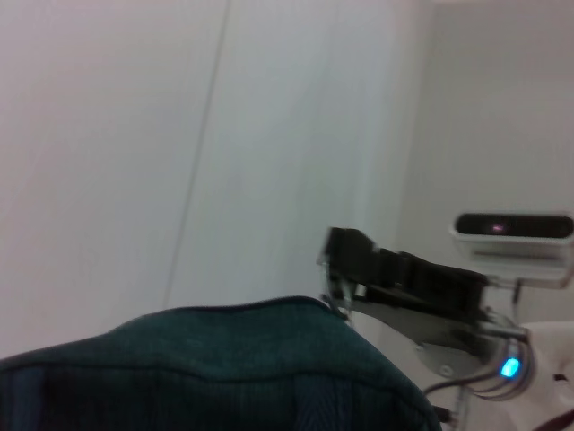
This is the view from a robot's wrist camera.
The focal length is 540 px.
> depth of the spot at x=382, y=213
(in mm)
Approximately 1239 millimeters.
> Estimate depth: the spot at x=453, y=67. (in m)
It's roughly 1.431 meters from the lens.
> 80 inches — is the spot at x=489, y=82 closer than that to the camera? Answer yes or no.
Yes
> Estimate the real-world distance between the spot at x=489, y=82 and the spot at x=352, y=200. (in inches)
Close to 23.1 inches.
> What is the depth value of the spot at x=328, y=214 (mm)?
It's roughly 983 millimeters from the lens.
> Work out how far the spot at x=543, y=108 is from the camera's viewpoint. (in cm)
It's roughly 132.5 centimeters from the lens.
